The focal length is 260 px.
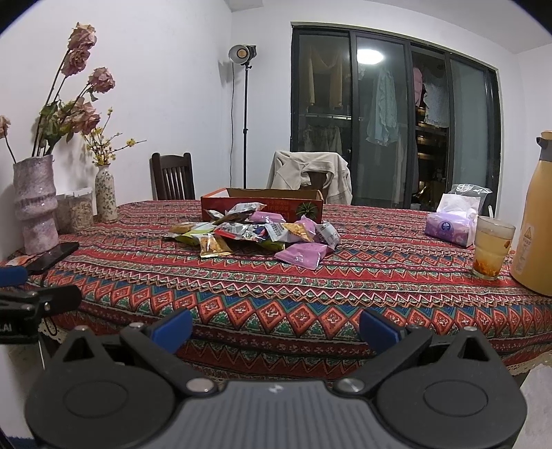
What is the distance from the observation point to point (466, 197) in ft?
1.88

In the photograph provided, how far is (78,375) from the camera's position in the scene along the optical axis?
46 millimetres

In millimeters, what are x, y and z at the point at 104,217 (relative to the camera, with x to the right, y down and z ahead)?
(-574, -105, 705)

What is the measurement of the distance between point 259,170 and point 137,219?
1591mm

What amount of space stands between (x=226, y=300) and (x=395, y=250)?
1.172 feet

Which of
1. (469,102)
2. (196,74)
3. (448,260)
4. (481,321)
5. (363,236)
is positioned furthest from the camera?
(469,102)

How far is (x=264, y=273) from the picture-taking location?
0.39 metres

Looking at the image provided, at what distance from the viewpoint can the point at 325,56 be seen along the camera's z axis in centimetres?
191.4

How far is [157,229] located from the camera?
24.19 inches

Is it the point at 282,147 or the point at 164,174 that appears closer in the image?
the point at 164,174

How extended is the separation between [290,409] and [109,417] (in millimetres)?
40

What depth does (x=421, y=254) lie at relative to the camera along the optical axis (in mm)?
478

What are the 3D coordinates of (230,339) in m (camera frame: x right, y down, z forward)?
(-0.053, 0.102, 0.276)

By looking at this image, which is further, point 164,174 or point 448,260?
point 164,174

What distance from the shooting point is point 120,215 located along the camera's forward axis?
769 mm

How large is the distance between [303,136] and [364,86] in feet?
2.68

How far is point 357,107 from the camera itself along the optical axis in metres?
2.04

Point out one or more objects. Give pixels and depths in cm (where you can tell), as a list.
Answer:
- tissue pack (449,228): 55.0 cm
- tan flask (536,221)
